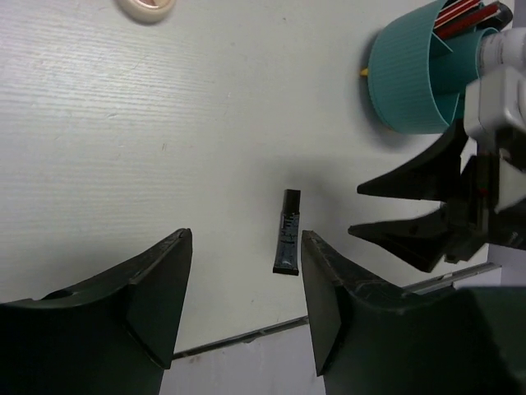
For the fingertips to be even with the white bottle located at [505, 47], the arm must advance 8.9 inches.
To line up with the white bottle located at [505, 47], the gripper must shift right.
